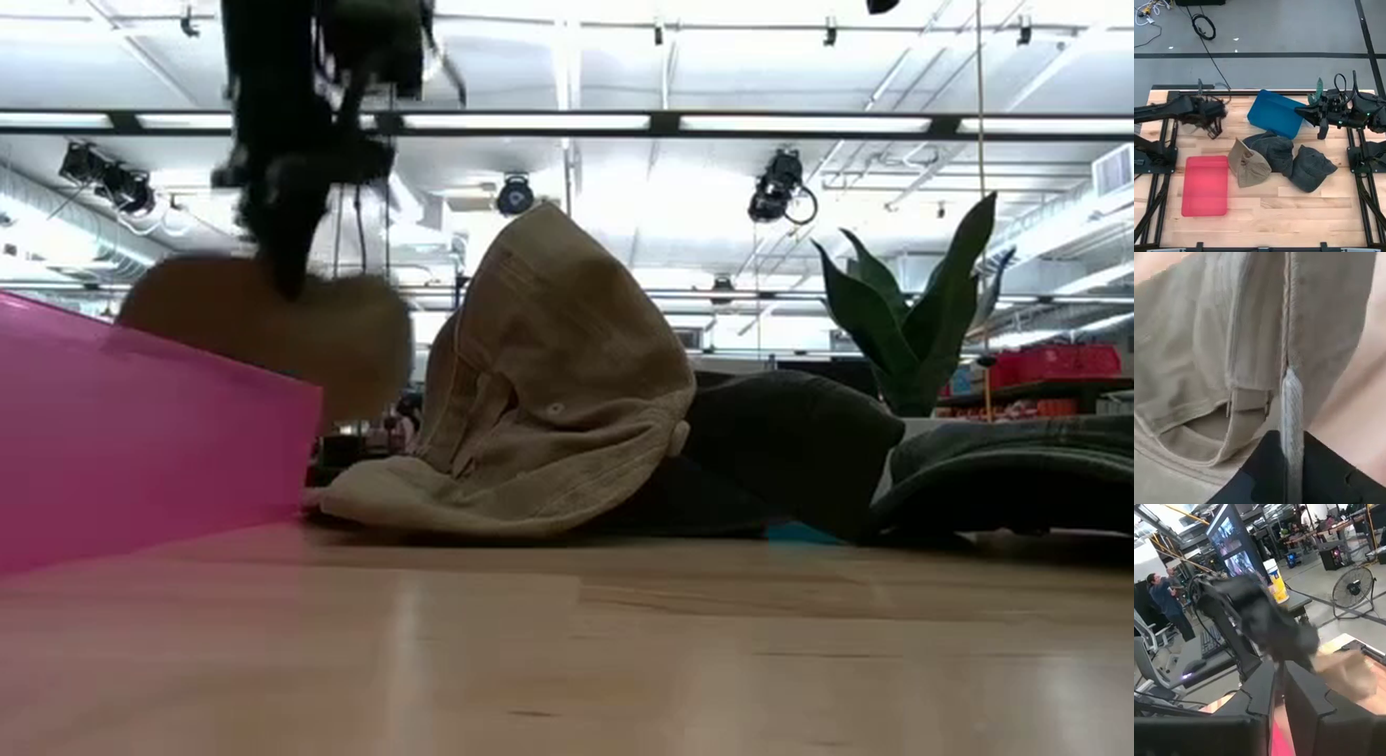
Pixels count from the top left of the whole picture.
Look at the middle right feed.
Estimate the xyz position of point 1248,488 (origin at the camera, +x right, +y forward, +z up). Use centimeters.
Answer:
(-0.2, 6.5, -2.3)

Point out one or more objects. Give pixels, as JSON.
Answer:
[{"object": "tan hat", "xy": [1172, 380]}]

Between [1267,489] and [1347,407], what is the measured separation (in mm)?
203

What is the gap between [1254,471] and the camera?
0.238 ft

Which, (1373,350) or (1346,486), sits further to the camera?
(1373,350)

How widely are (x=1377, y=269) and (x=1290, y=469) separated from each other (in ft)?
0.716

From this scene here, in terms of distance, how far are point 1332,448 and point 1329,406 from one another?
3.5 cm

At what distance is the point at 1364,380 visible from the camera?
25.2cm

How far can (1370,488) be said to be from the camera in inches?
2.55

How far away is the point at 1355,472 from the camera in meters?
0.072

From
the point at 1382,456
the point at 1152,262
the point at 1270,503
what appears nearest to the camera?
the point at 1270,503

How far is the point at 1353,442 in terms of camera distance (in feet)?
0.832

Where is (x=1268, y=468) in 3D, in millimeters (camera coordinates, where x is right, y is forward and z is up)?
(2, 74, -22)

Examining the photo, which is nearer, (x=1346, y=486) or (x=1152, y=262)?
(x=1346, y=486)

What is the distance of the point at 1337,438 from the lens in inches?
10.12

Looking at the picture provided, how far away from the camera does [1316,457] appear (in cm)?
8.1

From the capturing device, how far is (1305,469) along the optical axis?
80mm
